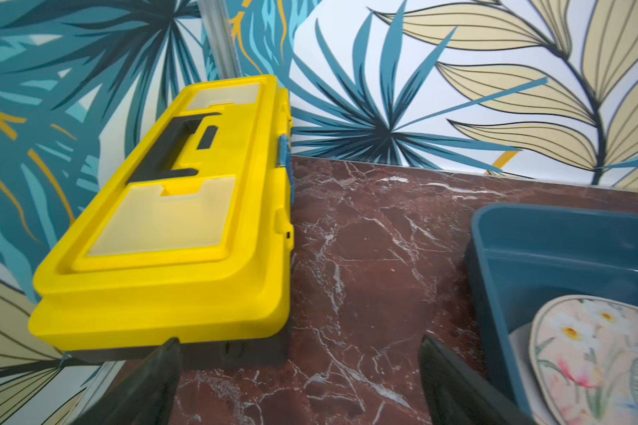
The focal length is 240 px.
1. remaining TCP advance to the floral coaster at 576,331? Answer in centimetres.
The floral coaster at 576,331: 9.6 centimetres.
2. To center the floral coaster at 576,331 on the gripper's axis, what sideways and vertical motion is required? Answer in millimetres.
The sideways and vertical offset from the gripper's axis to the floral coaster at 576,331 is 270 millimetres right and 116 millimetres down.
